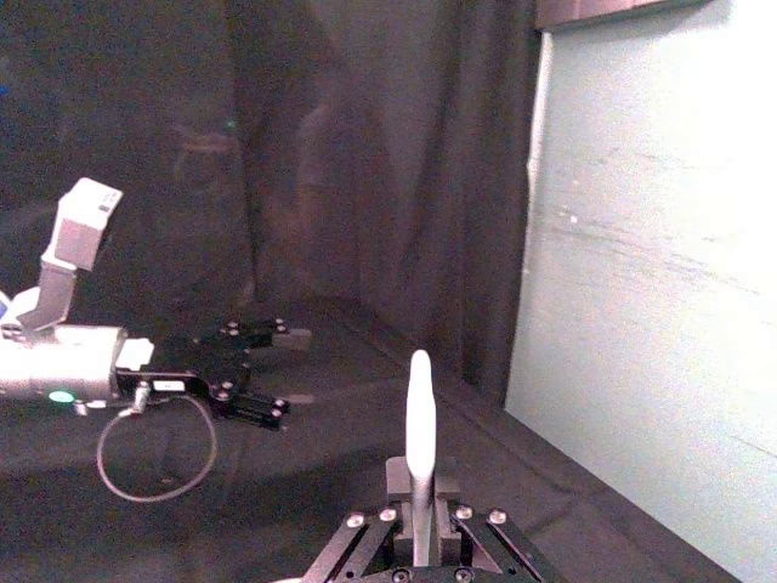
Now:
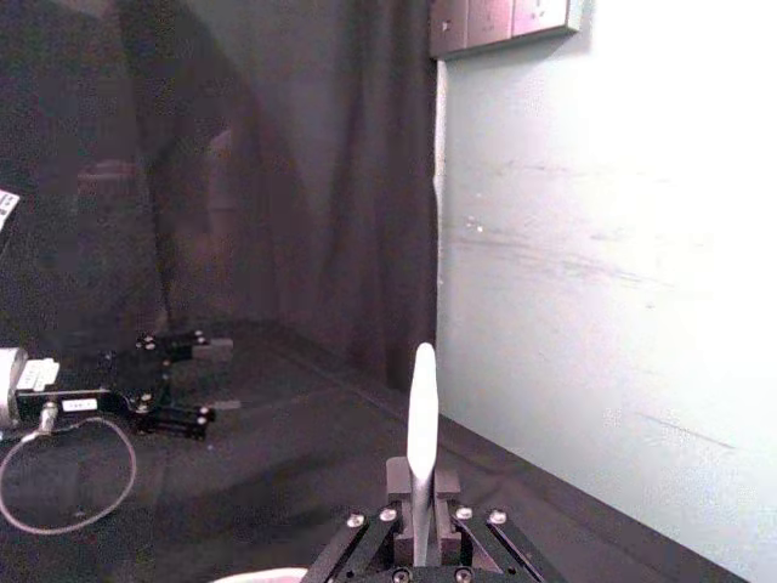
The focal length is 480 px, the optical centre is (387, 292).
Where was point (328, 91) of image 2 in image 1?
[422, 67]
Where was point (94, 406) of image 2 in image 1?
[181, 387]
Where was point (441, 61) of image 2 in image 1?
[547, 33]
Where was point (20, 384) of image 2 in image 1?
[119, 362]
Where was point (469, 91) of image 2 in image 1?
[576, 67]
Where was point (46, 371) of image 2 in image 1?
[142, 350]
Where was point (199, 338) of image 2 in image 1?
[279, 326]
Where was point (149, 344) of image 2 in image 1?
[233, 330]
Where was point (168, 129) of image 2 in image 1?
[262, 105]
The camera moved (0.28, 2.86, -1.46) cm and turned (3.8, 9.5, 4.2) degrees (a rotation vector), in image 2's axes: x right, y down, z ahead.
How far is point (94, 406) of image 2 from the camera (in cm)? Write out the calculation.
Same point in image 1: (181, 387)
Lens distortion: small
Corrected for the turn = (181, 387) rotated by (-3.8, -9.5, -4.2) degrees = (84, 451)
Parallax in y = 451 − 406 = 45 px
Pixels from centre = 451 − 292 = 159 px
Depth = (focal length × move down − pixels from centre × move ahead) ÷ parallax = (480 × 2.86 − 159 × (-1.46)) ÷ 45 = (1372.8 − (-232.14)) ÷ 45 = 1604.94 ÷ 45 = 35.7 cm
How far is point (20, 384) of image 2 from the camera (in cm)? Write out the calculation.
Same point in image 1: (119, 362)
Lens distortion: small
Corrected for the turn = (119, 362) rotated by (-3.8, -9.5, -4.2) degrees = (6, 431)
Parallax in y = 431 − 384 = 47 px
Pixels from centre = 431 − 292 = 139 px
Depth = (focal length × move down − pixels from centre × move ahead) ÷ parallax = (480 × 2.86 − 139 × (-1.46)) ÷ 47 = (1372.8 − (-202.94)) ÷ 47 = 1575.74 ÷ 47 = 33.5 cm
